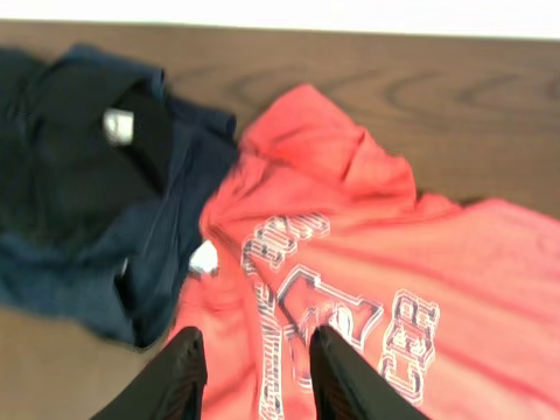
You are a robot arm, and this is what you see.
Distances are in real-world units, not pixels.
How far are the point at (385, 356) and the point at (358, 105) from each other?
About 30.5 centimetres
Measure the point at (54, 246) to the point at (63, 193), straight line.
About 5.2 centimetres
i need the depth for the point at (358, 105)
About 49.9 centimetres
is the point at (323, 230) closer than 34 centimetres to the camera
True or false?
False
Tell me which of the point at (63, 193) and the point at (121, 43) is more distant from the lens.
The point at (121, 43)
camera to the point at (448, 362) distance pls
About 41.5 centimetres
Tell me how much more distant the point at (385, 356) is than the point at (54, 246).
About 9.5 centimetres
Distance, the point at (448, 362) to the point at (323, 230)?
About 19.3 centimetres
